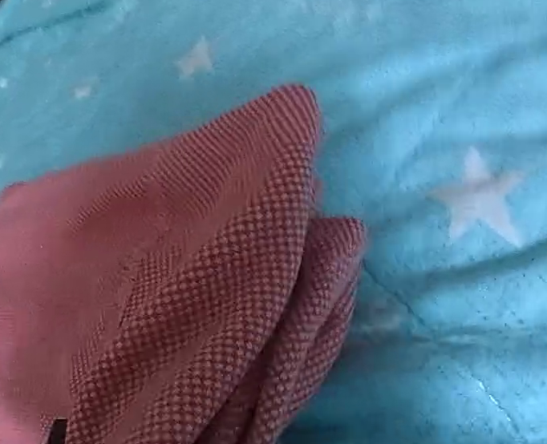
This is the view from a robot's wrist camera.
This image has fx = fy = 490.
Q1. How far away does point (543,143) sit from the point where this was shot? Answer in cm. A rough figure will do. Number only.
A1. 11

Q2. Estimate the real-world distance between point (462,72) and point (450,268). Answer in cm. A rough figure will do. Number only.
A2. 6

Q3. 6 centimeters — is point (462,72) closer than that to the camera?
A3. No.

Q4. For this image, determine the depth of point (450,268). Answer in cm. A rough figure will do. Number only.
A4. 10

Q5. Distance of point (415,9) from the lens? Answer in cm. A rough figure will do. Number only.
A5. 15

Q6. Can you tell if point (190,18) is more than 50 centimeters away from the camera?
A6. No.

